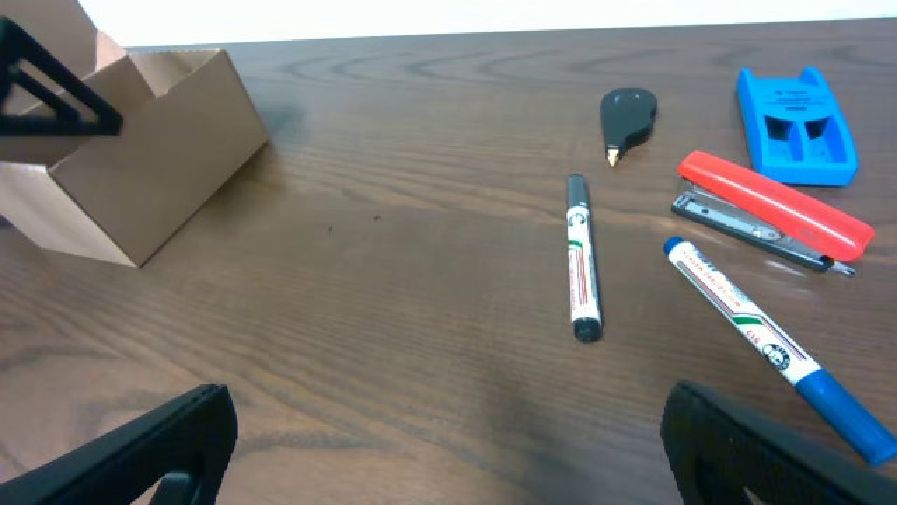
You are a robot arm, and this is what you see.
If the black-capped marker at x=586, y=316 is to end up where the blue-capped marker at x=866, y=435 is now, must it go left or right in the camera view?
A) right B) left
A
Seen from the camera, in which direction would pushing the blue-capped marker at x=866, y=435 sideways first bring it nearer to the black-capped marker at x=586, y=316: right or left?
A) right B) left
B
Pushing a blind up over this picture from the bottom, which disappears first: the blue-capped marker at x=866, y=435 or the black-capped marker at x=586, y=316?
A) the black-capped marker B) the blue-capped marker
B
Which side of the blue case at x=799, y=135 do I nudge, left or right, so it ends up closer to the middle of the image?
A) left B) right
B
